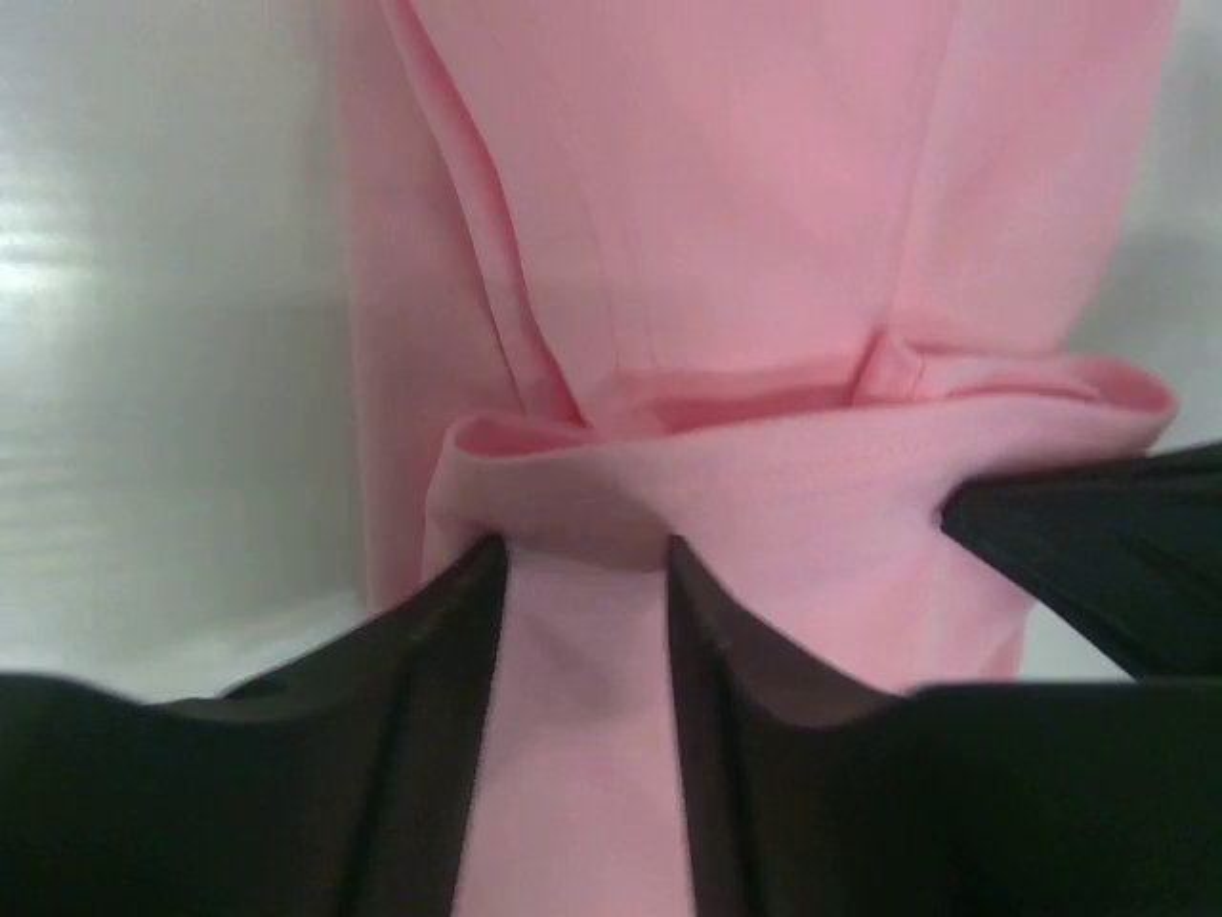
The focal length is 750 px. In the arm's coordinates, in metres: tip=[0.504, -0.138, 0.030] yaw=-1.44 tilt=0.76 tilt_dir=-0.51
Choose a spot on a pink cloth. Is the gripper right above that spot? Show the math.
Pink cloth: at (732, 276)
Spot straight below the gripper: (580, 549)
Offset right in the image ≈ 0.038 m
Offset up in the image ≈ 0.051 m
Image right, in the arm's axes = (cos(yaw), sin(yaw)) = (cos(-1.44), sin(-1.44)) = (0.130, -0.991)
Image up, in the arm's axes = (-sin(yaw), cos(yaw)) = (0.991, 0.130)
Move = offset right × image right + offset up × image up = 0.038 × (0.130, -0.991) + 0.051 × (0.991, 0.130) = (0.055, -0.031) m
New position = tip + move = (0.504, -0.138) + (0.055, -0.031) = (0.559, -0.169) m
Length of the move = √(0.055² + (-0.031)²) = 0.063 m
Lined up (within 0.02 m)? 0.063 ≥ 0.02, so no
